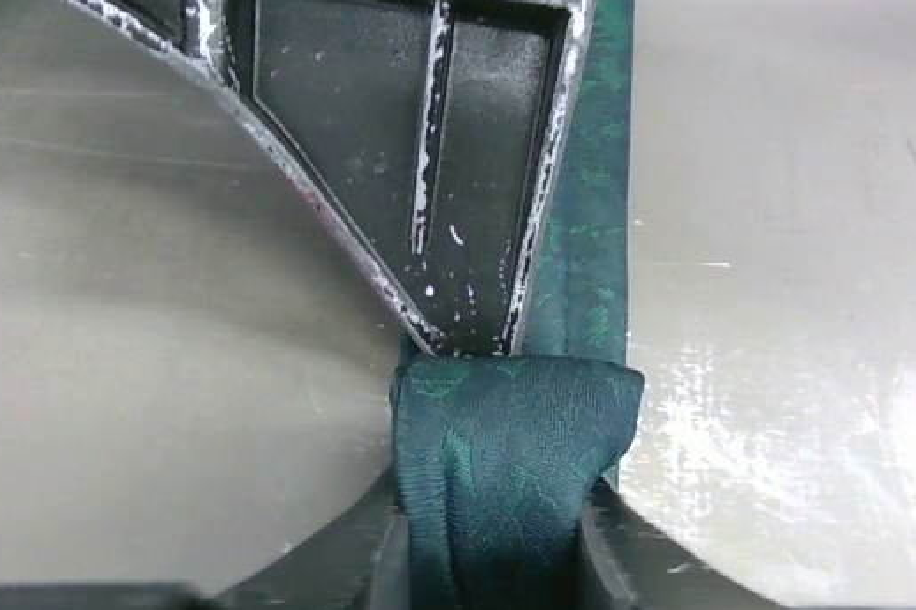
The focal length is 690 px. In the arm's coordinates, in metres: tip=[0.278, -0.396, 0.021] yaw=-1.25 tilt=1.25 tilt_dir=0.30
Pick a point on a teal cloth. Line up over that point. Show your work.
Teal cloth: at (504, 441)
Going straight down, the gripper lands at: (496, 468)
Gap right in the image ≈ -0.001 m
Gap up in the image ≈ -0.005 m (measured in the arm's xy plane; from this camera angle, the point appears above the landing spot)
Image right, in the arm's axes = (cos(yaw), sin(yaw)) = (cos(-1.25), sin(-1.25)) = (0.315, -0.949)
Image up, in the arm's axes = (-sin(yaw), cos(yaw)) = (0.949, 0.315)
Move = gap right · image right + gap up · image up = -0.001 · (0.315, -0.949) + (-0.005) · (0.949, 0.315) = (-0.005, -0.001) m
New position = tip + move = (0.278, -0.396) + (-0.005, -0.001) = (0.273, -0.397) m
Distance to move = √((-0.005)² + (-0.001)²) = 0.005 m
Lined up already (within 0.02 m)? 0.005 < 0.02, so yes
